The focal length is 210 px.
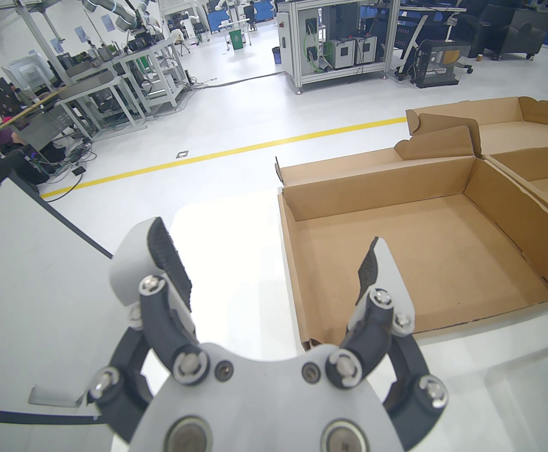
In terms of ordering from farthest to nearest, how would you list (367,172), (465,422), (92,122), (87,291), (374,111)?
(92,122) → (374,111) → (87,291) → (367,172) → (465,422)

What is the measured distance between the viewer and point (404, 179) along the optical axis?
320mm

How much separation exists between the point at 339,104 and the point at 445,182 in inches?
94.74

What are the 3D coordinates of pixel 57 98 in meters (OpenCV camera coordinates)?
(-3.088, -1.913, 2.710)

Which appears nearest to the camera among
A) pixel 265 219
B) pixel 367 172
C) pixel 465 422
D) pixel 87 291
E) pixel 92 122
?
pixel 465 422

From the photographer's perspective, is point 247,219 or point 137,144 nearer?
point 247,219

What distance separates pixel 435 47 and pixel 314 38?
1.316 meters

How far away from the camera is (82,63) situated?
2688mm

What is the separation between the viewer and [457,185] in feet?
1.068

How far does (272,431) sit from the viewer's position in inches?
1.84

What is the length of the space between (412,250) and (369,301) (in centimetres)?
26.2

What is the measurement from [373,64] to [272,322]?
3.399 m

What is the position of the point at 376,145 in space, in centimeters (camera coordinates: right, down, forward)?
(89.8, -69.0, 166.1)

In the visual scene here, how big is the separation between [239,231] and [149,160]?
235.0cm

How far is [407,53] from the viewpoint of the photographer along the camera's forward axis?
7.416ft

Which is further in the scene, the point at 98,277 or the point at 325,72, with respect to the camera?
the point at 325,72

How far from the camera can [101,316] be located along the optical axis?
47.9 centimetres

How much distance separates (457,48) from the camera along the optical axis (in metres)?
1.957

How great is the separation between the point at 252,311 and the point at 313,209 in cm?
18.9

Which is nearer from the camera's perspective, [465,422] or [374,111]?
[465,422]

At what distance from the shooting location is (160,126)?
2.816m

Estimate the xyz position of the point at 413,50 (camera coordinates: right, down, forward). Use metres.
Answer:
(1.747, -2.132, 2.239)

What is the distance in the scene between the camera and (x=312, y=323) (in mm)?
206
